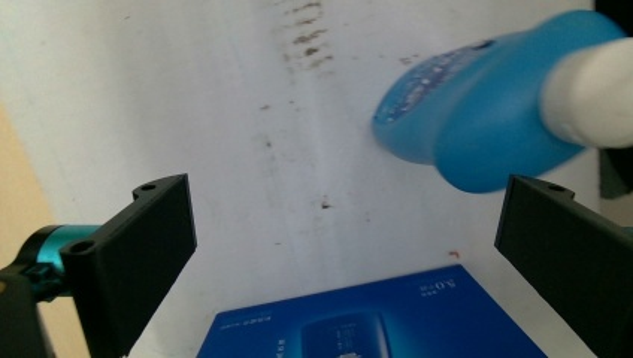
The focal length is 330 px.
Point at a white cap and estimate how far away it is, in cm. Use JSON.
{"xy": [587, 90], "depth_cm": 9.8}
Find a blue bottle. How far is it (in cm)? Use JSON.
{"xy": [457, 123], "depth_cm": 13.6}
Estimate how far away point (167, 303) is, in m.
0.32
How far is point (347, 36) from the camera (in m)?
0.27
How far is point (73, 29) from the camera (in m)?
0.26
